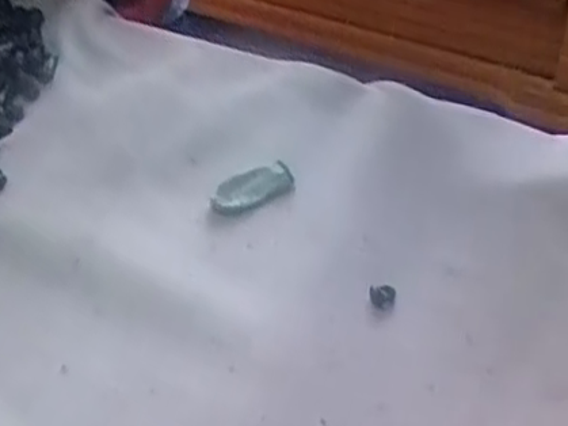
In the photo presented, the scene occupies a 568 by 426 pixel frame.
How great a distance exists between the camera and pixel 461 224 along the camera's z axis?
491 millimetres

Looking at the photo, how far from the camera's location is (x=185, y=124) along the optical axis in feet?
1.91

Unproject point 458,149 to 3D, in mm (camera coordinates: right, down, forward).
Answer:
(120, -43, 546)

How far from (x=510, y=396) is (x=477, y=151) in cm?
19.5

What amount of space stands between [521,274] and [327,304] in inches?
4.50

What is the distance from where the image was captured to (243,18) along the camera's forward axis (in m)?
1.56

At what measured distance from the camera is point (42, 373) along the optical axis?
0.43 metres

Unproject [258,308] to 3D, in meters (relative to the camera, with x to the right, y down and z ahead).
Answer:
(-0.015, 0.054, 0.454)

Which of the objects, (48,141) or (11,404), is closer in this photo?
(11,404)

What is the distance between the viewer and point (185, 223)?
50.8cm

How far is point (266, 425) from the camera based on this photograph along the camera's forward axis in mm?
401

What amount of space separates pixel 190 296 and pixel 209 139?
15.4 cm

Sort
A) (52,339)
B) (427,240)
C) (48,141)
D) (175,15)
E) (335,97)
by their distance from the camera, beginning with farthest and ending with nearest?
1. (175,15)
2. (335,97)
3. (48,141)
4. (427,240)
5. (52,339)

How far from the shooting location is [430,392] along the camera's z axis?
1.360 feet

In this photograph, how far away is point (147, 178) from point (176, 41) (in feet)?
0.57

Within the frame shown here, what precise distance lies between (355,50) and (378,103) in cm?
96.1

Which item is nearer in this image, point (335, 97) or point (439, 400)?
point (439, 400)

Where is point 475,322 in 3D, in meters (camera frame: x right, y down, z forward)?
(0.107, 0.061, 0.445)

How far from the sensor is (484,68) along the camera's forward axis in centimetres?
140.7

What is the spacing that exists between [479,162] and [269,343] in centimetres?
20.1

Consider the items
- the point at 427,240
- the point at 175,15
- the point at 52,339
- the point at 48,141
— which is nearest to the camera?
the point at 52,339

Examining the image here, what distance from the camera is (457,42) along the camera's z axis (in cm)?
138.0

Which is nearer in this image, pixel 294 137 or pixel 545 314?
pixel 545 314
